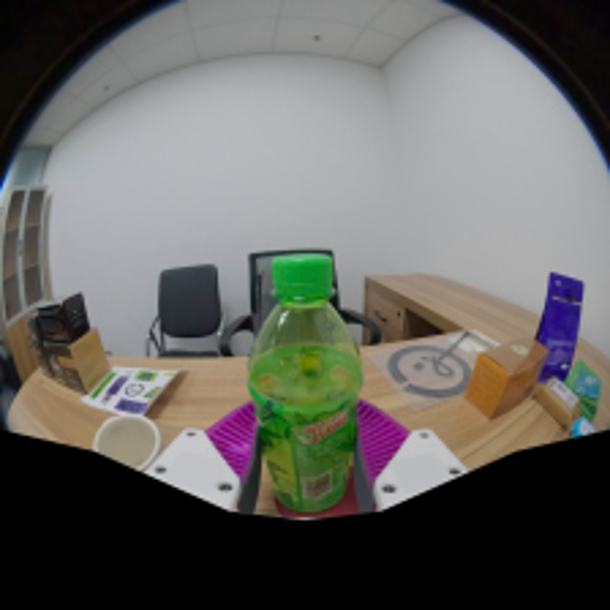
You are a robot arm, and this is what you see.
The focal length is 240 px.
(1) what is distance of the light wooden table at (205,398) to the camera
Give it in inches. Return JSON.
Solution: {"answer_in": 11.9}
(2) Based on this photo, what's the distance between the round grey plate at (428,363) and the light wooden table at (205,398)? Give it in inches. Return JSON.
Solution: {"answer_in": 14.5}
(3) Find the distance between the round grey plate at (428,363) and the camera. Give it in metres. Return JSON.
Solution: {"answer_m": 0.370}
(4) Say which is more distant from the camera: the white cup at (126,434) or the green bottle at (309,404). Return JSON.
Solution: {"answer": "white cup"}
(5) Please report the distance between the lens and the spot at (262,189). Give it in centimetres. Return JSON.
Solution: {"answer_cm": 131.2}
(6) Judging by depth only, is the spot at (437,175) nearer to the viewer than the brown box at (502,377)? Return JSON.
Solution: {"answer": false}
